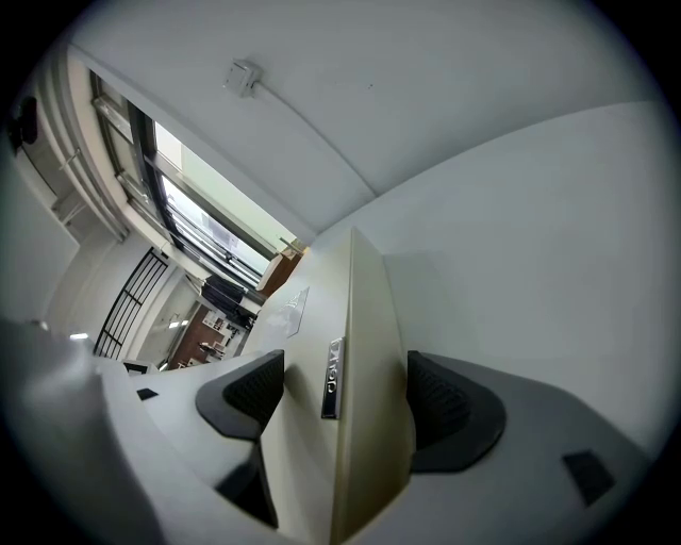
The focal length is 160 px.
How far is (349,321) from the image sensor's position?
8.9cm

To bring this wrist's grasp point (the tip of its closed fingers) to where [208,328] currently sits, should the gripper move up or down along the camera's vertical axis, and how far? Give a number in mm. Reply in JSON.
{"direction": "down", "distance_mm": 1791}

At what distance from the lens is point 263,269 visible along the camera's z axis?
1.924m

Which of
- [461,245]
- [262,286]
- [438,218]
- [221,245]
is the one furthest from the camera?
[221,245]

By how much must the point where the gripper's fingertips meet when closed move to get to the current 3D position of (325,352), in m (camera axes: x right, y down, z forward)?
(-0.002, -0.008, -0.021)

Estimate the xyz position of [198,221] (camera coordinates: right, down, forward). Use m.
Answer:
(-1.713, -0.619, 1.522)

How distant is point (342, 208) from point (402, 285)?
394 millimetres

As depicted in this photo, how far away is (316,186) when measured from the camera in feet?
1.485

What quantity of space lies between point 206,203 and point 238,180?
1.124m

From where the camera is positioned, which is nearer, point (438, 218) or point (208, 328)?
point (438, 218)

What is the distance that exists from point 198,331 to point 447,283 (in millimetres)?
6546

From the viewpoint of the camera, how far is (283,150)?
1.249ft

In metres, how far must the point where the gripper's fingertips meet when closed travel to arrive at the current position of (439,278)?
0.113

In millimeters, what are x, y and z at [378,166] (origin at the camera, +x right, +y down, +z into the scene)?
(94, -262, 347)

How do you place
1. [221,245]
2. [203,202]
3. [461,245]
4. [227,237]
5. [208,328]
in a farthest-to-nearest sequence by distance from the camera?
[208,328] → [221,245] → [227,237] → [203,202] → [461,245]

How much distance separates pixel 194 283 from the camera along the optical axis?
11.144ft

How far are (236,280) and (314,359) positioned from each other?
308.3 cm

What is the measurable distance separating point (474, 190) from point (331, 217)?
0.438m

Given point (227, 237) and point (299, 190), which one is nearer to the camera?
point (299, 190)

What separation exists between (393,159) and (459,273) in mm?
334

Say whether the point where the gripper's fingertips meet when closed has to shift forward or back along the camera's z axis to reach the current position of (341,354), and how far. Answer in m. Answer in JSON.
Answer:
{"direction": "back", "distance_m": 0.030}

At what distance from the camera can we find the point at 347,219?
448 millimetres

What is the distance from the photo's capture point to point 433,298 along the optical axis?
5.05 inches

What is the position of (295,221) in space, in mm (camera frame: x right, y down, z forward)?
(-170, -194, 582)

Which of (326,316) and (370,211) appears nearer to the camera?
(326,316)

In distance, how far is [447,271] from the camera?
131 mm

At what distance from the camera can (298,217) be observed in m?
0.575
